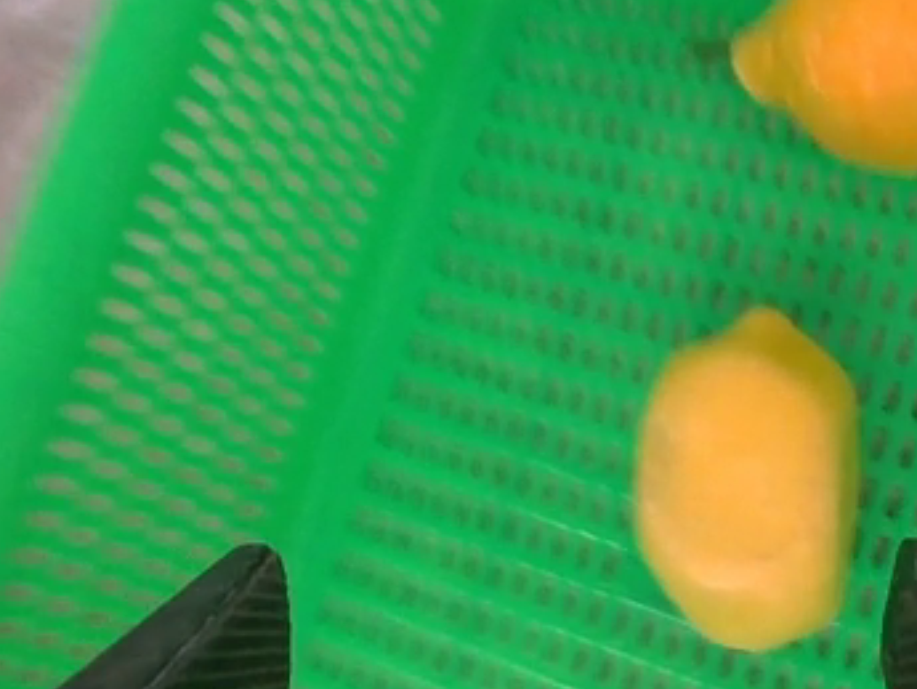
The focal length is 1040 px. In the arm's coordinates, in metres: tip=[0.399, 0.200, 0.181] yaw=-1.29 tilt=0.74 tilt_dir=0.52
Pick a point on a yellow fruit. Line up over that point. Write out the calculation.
Yellow fruit: at (745, 482)
Spot straight below the gripper: (712, 541)
Gap right in the picture ≈ 0.006 m
Gap up in the picture ≈ 0.012 m
Picture right, in the arm's axes = (cos(yaw), sin(yaw)) = (cos(-1.29), sin(-1.29)) = (0.277, -0.961)
Picture up, in the arm's axes = (-sin(yaw), cos(yaw)) = (0.961, 0.277)
Move = gap right × picture right + gap up × picture up = 0.006 × (0.277, -0.961) + 0.012 × (0.961, 0.277) = (0.013, -0.002) m
New position = tip + move = (0.399, 0.200) + (0.013, -0.002) = (0.412, 0.198) m
Length of the move = √(0.013² + (-0.002)²) = 0.013 m
Lined up to begin with (within 0.02 m)? 0.013 < 0.02, so yes
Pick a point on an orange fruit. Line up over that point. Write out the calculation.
Orange fruit: at (878, 41)
Spot straight below the gripper: (712, 541)
Gap right in the picture ≈ 0.038 m
Gap up in the picture ≈ 0.100 m
Picture right, in the arm's axes = (cos(yaw), sin(yaw)) = (cos(-1.29), sin(-1.29)) = (0.277, -0.961)
Picture up, in the arm's axes = (-sin(yaw), cos(yaw)) = (0.961, 0.277)
Move = gap right × picture right + gap up × picture up = 0.038 × (0.277, -0.961) + 0.100 × (0.961, 0.277) = (0.107, -0.009) m
New position = tip + move = (0.399, 0.200) + (0.107, -0.009) = (0.506, 0.191) m
Length of the move = √(0.107² + (-0.009)²) = 0.107 m
Lined up to begin with (within 0.02 m)? 0.107 ≥ 0.02, so no
